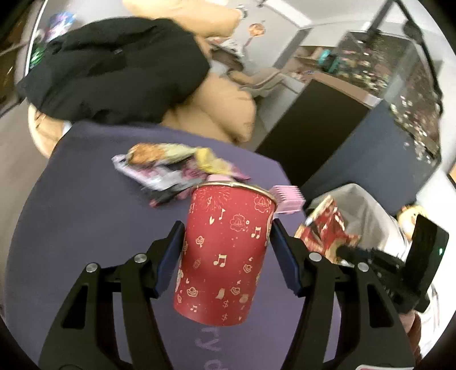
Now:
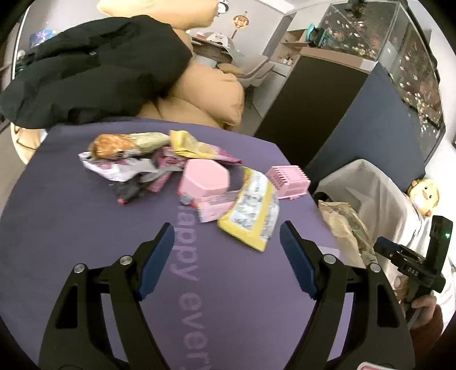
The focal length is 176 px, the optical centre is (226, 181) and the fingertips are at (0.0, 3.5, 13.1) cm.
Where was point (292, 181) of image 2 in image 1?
[290, 200]
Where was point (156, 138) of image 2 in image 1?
[182, 150]
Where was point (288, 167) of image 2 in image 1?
[288, 187]
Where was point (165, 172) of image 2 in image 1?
[193, 184]
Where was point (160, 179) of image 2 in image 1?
[187, 189]
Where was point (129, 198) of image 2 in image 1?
[159, 203]
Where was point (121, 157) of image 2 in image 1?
[152, 165]
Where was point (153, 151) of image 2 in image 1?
[178, 161]
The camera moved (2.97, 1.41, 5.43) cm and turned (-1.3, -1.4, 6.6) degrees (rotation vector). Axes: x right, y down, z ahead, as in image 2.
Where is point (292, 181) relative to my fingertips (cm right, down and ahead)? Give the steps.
In image 1: (290, 200)
Lens distortion: small
Corrected for the turn = (290, 200) rotated by (1.3, 1.4, -6.6) degrees = (296, 188)
Parallax in y = 188 - 181 = 7 px, too small to triangulate
Depth ~ 28.4 cm
Right of the camera ~ 11.3 cm
Down from the camera ~ 0.0 cm
From the fingertips = (right, down, depth) - fingertips = (11.3, 0.0, 28.4) - (0.0, 3.5, 13.1) = (11.3, -3.5, 15.3) cm
Would closing now pinch that exact spot? no
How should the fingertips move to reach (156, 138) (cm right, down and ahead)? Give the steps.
In image 1: (182, 150)
Lens distortion: too large to triangulate
Depth ~ 24.8 cm
Right of the camera ~ -10.6 cm
Down from the camera ~ -6.6 cm
From the fingertips = (right, down, depth) - fingertips = (-10.6, -6.6, 24.8) - (0.0, 3.5, 13.1) = (-10.6, -10.1, 11.7) cm
Would closing now pinch that exact spot? no
